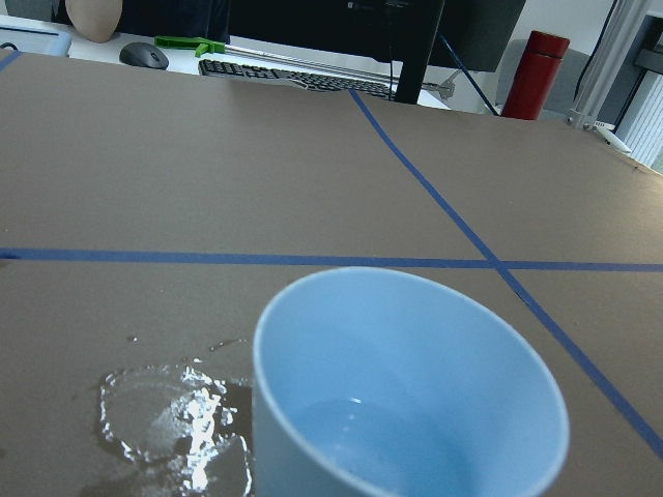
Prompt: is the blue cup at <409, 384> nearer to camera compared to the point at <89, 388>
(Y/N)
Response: Y.

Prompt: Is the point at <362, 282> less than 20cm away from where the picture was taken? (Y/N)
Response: Y.

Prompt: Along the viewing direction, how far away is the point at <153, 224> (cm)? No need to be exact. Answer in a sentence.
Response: Judging by eye, the point at <153, 224> is 30cm from the camera.

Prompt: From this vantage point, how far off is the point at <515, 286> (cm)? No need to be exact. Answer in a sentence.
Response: From where the picture was taken, the point at <515, 286> is about 32cm away.

